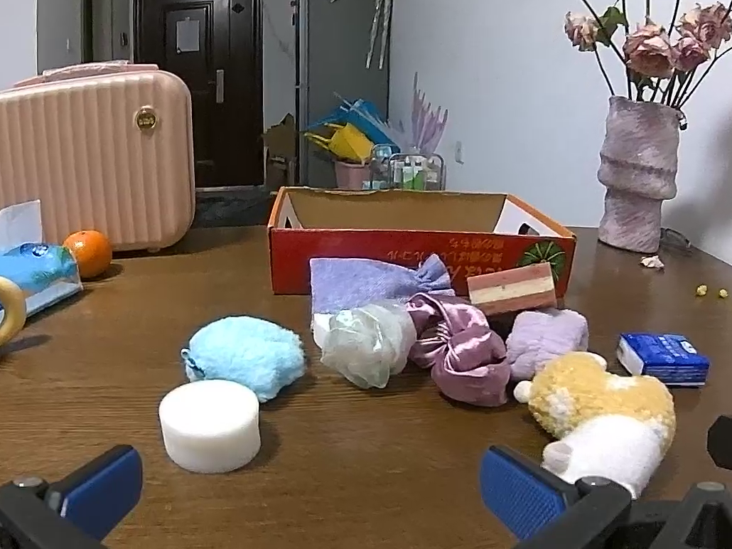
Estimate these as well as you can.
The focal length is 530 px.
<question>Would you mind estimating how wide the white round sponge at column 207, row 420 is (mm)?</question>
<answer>56 millimeters</answer>
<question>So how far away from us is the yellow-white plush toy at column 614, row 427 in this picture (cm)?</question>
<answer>25.2 centimeters</answer>
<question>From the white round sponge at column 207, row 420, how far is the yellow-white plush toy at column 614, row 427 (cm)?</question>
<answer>22.9 centimeters</answer>
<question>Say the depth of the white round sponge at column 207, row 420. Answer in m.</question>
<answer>0.297 meters</answer>
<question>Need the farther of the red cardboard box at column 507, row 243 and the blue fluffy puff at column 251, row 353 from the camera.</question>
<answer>the red cardboard box</answer>
